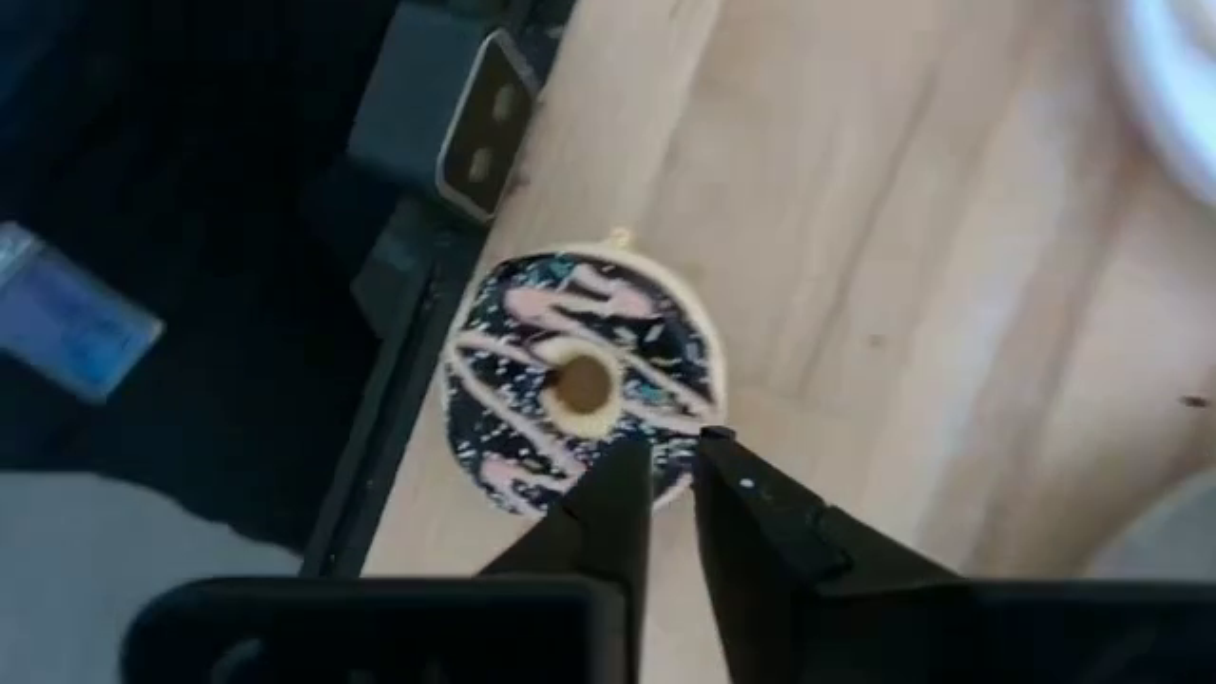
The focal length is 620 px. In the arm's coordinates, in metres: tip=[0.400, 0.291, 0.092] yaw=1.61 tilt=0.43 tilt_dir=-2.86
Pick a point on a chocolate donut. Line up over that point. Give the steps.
Chocolate donut: pixel (580, 380)
Spot straight below the gripper: (675, 420)
Error right in the picture ≈ -0.026 m
Error up in the picture ≈ 0.012 m
Picture right, in the arm's axes = (cos(yaw), sin(yaw)) = (cos(1.61), sin(1.61)) = (-0.039, 0.999)
Picture up, in the arm's axes = (-sin(yaw), cos(yaw)) = (-0.999, -0.039)
Move = error right * picture right + error up * picture up = -0.026 * (-0.039, 0.999) + 0.012 * (-0.999, -0.039) = (-0.011, -0.026) m
New position = tip + move = (0.400, 0.291) + (-0.011, -0.026) = (0.389, 0.265) m
Distance to move = sqrt((-0.011)^2 + (-0.026)^2) = 0.028 m
Lined up already (within 0.02 m)? 0.028 >= 0.02, so no
